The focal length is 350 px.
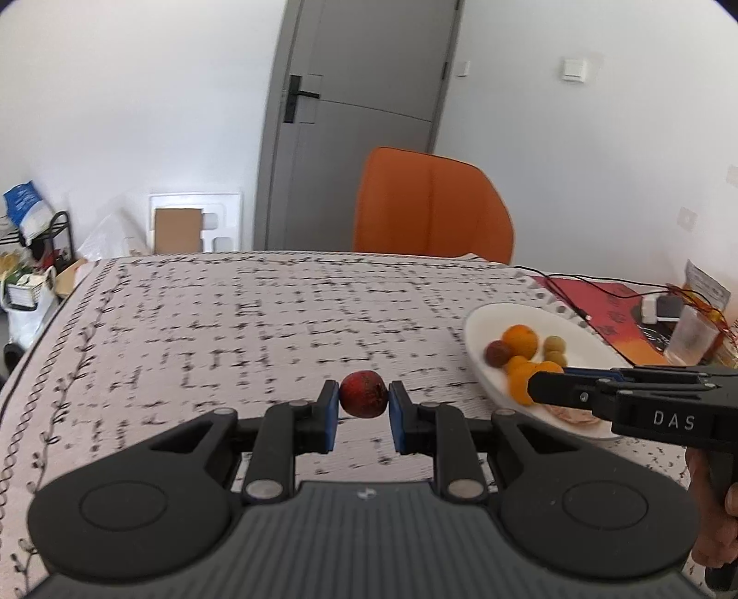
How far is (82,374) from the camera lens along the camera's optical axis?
204mm

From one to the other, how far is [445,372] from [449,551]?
0.876 ft

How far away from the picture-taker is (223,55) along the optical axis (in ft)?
3.637

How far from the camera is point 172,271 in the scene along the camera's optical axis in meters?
0.372

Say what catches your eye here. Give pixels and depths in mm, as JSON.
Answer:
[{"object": "small dark red fruit", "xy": [364, 400], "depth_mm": 141}, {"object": "white plate", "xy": [479, 322], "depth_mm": 331}, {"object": "patterned tablecloth", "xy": [258, 322], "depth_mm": 318}, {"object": "orange chair", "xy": [433, 202], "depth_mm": 831}]

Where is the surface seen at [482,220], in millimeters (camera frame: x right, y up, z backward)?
(309, 234, -858)

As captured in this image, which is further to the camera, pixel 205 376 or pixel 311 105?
pixel 311 105

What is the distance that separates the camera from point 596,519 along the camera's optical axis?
43mm

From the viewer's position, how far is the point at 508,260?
86.4 cm

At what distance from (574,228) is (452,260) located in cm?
67.7

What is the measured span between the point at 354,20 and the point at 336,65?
10.24 inches

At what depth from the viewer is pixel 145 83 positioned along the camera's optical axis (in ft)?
3.408

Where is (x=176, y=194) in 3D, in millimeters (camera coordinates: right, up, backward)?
(-881, 525, -1357)

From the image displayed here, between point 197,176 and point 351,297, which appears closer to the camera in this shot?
point 351,297

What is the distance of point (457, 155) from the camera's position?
1498 millimetres

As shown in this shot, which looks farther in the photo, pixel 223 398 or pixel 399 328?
pixel 399 328

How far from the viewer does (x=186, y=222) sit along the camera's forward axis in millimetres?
1403

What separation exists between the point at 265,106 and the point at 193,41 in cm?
49.8
